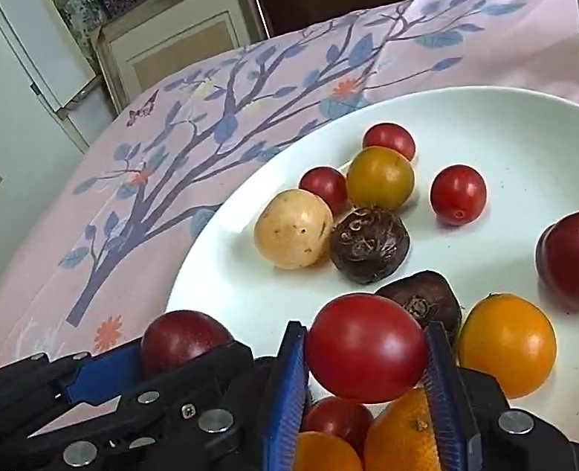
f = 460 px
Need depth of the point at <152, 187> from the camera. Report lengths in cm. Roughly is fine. Around 44cm.
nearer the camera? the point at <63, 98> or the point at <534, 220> The point at <534, 220>.
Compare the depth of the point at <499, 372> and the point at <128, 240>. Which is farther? The point at <128, 240>.
